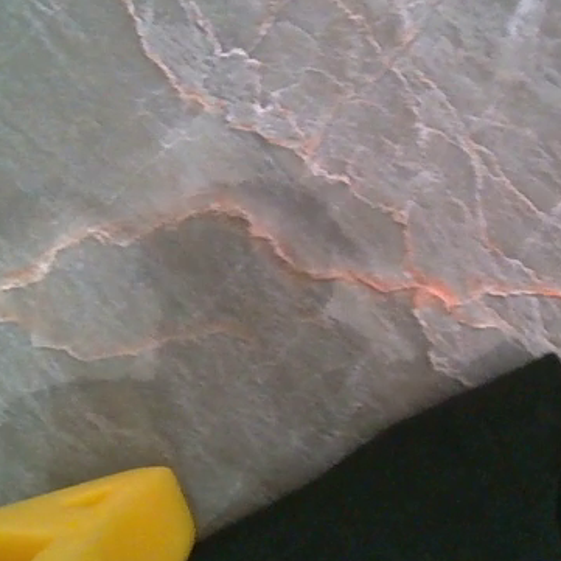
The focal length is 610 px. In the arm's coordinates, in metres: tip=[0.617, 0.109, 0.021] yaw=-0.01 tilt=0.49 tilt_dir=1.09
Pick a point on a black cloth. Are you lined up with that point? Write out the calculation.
Black cloth: at (431, 530)
Spot straight below the gripper: (363, 485)
Gap right in the picture ≈ 0.010 m
Gap up in the picture ≈ -0.009 m
Picture right, in the arm's axes = (cos(yaw), sin(yaw)) = (cos(-0.01), sin(-0.01)) = (1.000, -0.010)
Picture up, in the arm's axes = (-sin(yaw), cos(yaw)) = (0.010, 1.000)
Move = gap right × picture right + gap up × picture up = 0.010 × (1.000, -0.010) + (-0.009) × (0.010, 1.000) = (0.010, -0.009) m
Goal = tip + move = (0.617, 0.109) + (0.010, -0.009) = (0.627, 0.100) m
Length of the move = √(0.010² + (-0.009)²) = 0.013 m
Lined up (within 0.02 m)? 0.013 < 0.02, so yes
